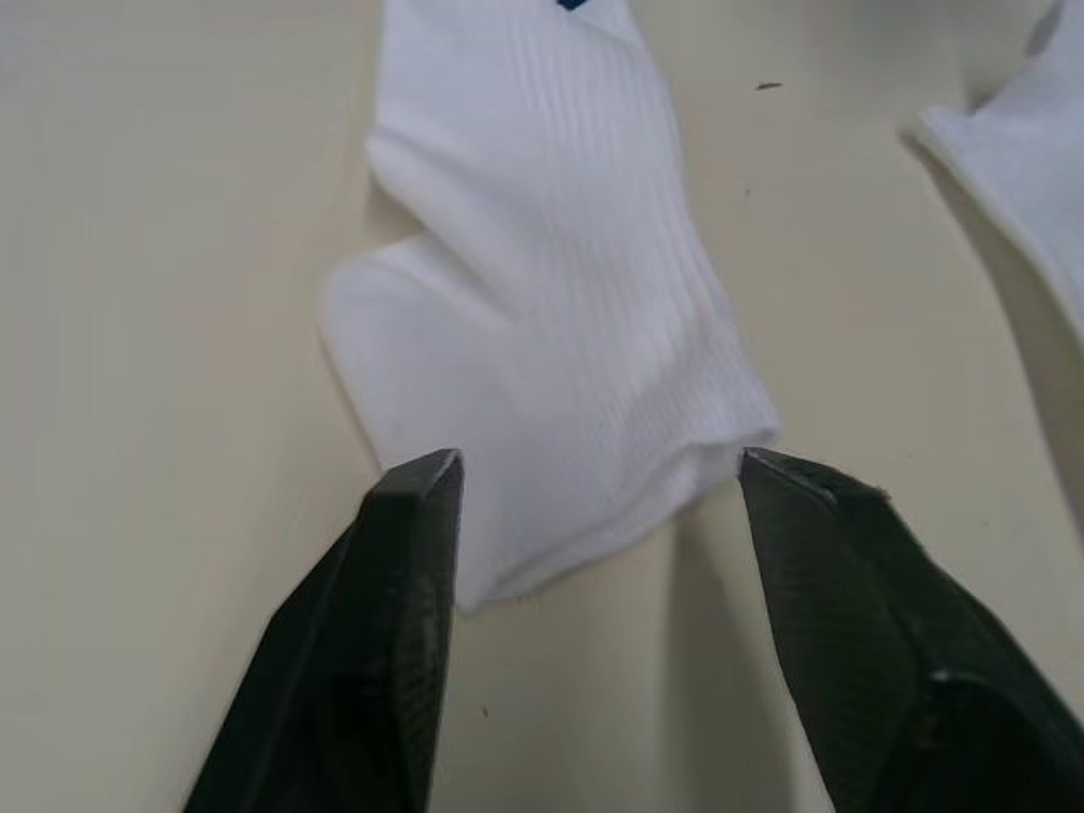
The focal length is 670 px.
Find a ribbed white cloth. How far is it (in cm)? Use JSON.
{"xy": [547, 334], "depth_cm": 11.4}
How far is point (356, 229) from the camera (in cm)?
15.0
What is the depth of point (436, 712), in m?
0.075
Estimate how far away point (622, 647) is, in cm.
10.5
